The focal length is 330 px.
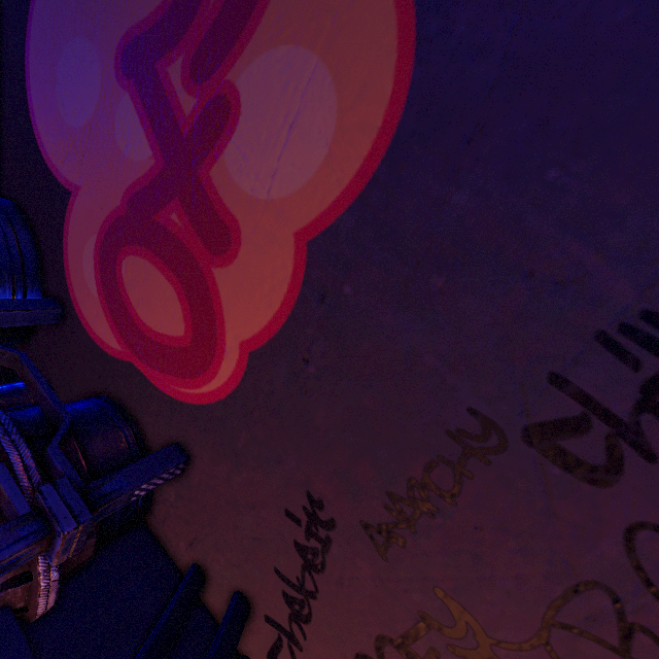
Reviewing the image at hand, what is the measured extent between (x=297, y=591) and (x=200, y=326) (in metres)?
2.07

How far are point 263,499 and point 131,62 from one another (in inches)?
139

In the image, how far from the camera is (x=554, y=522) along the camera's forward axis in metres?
1.58

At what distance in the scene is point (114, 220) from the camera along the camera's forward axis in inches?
114

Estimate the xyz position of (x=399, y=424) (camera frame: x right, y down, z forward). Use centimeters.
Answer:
(40, 55, 189)

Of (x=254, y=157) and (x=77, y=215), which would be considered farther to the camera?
(x=77, y=215)

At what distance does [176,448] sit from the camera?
2.78 meters

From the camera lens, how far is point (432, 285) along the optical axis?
1.72 meters

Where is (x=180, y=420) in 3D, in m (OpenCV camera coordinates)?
(-1.26, 0.77, 2.78)

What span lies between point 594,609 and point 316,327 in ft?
6.38

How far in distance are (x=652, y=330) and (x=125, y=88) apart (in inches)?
149

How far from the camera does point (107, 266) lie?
302 centimetres

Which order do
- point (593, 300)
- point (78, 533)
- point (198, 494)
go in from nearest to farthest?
point (593, 300), point (78, 533), point (198, 494)

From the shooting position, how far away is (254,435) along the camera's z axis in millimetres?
2414

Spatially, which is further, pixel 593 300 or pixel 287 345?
pixel 287 345

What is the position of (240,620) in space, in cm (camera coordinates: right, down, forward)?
(-68, 221, 251)

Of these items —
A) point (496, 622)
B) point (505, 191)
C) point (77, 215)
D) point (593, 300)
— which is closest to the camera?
point (593, 300)

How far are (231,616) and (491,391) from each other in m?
2.58

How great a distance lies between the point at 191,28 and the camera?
227cm

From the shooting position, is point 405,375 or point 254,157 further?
point 254,157

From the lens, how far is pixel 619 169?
1338 mm

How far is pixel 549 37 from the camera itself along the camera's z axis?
1.39 metres

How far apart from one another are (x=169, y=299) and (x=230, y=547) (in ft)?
6.80
